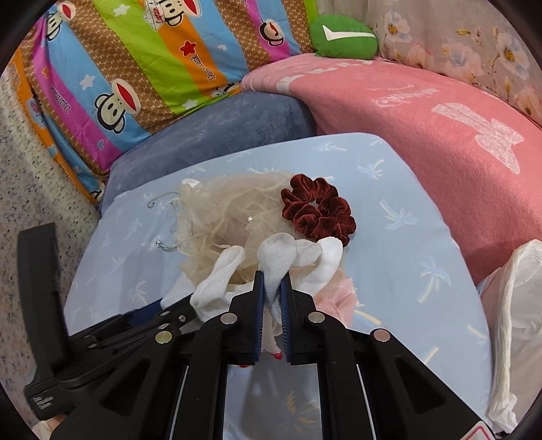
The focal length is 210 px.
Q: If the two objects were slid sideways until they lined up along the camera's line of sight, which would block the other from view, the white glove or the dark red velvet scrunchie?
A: The white glove.
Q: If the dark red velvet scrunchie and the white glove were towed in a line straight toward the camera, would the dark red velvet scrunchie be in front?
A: No.
